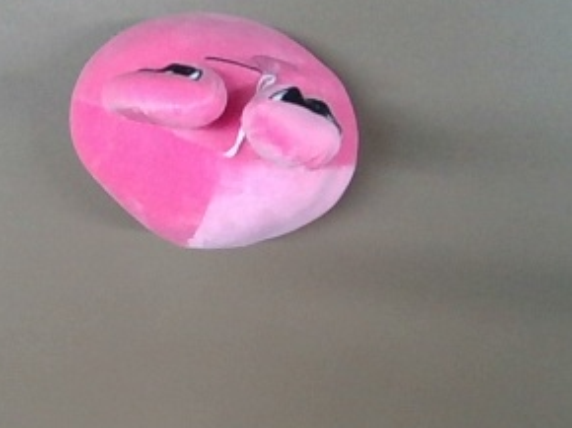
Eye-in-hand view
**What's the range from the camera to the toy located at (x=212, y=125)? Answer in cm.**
40.9 centimeters.

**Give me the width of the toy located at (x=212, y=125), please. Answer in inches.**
6.7 inches.

